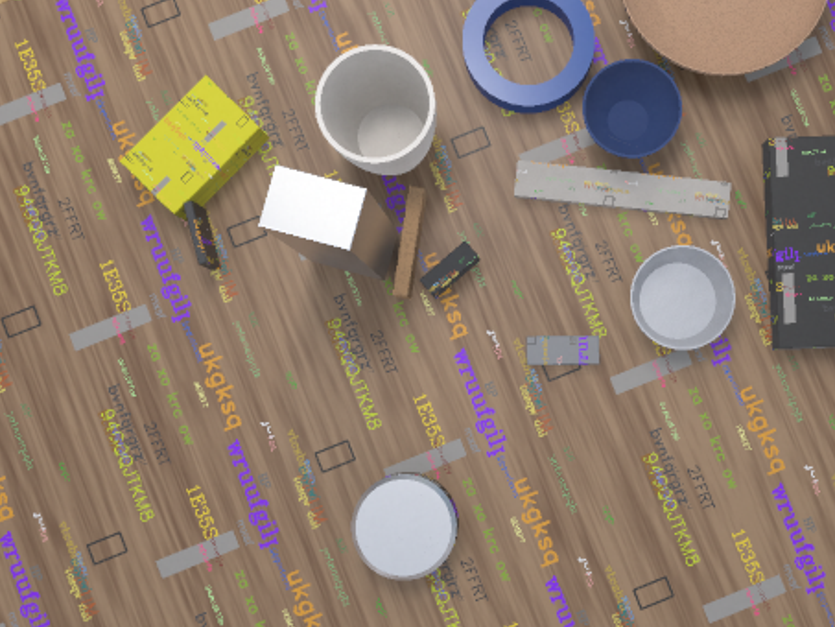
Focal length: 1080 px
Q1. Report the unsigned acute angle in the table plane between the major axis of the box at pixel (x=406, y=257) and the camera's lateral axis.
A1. 81 degrees

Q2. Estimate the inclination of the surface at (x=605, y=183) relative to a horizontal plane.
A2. 0 degrees

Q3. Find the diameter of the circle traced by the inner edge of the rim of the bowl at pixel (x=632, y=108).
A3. 7.7 cm

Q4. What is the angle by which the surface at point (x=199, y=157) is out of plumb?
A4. 90 degrees

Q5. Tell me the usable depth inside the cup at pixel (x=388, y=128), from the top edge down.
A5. 10.2 cm

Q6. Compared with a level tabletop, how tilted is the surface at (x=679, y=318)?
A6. 0 degrees

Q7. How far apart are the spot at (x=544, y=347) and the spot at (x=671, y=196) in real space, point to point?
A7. 16.6 cm

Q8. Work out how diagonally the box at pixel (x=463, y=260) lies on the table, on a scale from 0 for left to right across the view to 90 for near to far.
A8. 41 degrees

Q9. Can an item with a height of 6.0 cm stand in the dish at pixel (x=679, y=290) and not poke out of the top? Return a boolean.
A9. false

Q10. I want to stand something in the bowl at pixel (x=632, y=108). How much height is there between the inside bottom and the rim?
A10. 3.7 cm

